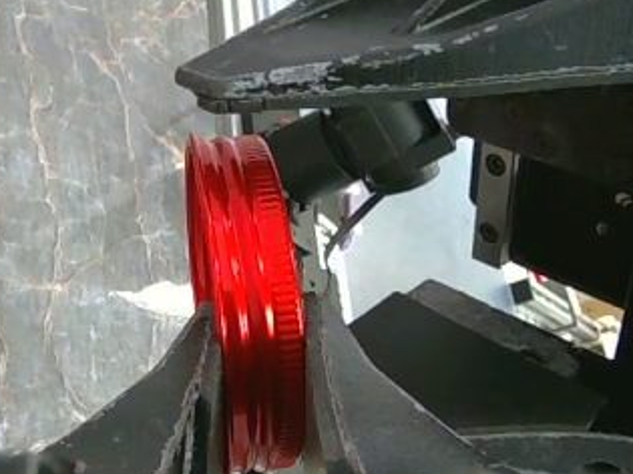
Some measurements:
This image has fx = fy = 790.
**Depth estimate for the surface at (x=404, y=446), please. (Unit: centimeters)**
8.0 centimetres.

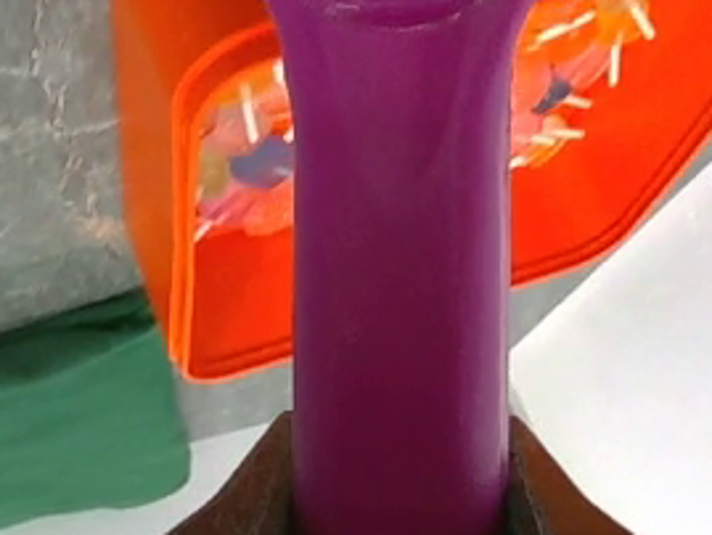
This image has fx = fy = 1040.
**Depth estimate for the surface at (x=27, y=501), please. (Unit: centimeters)**
53.4 centimetres.

